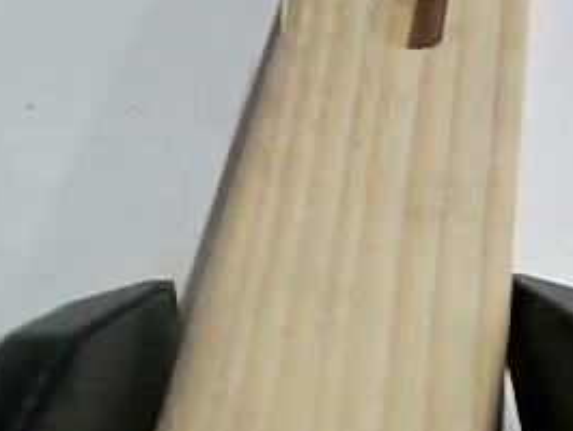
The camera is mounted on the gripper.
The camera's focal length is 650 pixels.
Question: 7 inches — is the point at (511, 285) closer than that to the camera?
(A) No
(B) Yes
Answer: B

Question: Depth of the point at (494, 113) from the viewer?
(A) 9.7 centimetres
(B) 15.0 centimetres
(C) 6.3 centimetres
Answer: A

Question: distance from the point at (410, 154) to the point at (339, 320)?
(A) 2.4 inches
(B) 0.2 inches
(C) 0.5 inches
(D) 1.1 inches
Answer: D

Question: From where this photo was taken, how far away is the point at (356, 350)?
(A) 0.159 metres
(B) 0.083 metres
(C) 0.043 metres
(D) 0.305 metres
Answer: B

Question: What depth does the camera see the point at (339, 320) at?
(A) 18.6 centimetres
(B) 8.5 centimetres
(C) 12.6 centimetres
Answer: B

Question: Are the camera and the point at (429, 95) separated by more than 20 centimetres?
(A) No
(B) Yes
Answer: A

